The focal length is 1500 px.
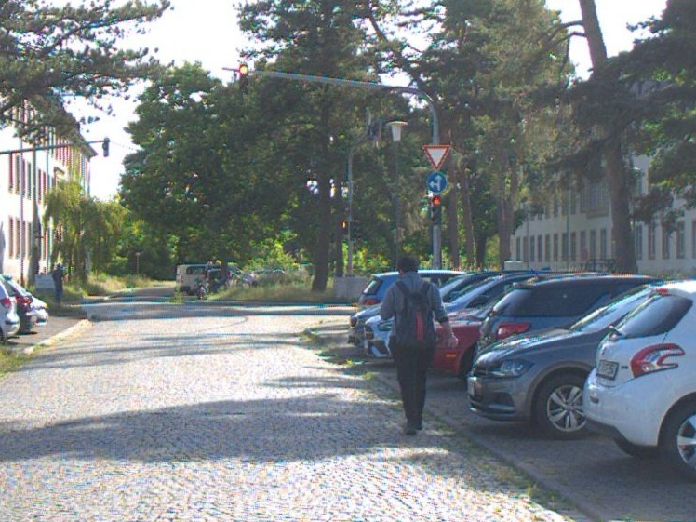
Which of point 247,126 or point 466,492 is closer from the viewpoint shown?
point 466,492

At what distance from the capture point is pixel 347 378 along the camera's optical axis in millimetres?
22216

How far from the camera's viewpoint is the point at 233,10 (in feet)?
245

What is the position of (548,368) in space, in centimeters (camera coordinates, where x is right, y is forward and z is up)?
(189, 1442, -98)

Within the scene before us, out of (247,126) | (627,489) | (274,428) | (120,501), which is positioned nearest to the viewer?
(120,501)

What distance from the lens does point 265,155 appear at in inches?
2857

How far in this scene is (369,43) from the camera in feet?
224

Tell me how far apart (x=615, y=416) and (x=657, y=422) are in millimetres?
419

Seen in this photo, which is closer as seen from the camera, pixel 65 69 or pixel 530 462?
pixel 530 462

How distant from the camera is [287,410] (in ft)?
54.4

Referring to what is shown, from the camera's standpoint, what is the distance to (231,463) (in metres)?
11.8

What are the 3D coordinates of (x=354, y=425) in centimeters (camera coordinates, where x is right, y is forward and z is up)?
(6, 1509, -157)

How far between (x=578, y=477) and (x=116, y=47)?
3944 cm

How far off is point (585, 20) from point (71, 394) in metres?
33.2

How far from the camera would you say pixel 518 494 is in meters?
11.1

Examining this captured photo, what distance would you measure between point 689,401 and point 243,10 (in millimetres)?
63592

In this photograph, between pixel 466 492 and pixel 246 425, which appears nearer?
pixel 466 492

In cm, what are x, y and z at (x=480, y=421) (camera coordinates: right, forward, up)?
(138, 1586, -161)

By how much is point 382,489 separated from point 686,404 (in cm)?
262

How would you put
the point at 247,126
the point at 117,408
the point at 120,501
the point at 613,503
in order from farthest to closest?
the point at 247,126
the point at 117,408
the point at 613,503
the point at 120,501

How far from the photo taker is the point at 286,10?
245ft

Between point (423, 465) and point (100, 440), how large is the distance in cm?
305

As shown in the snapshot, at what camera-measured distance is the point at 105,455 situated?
12251 mm
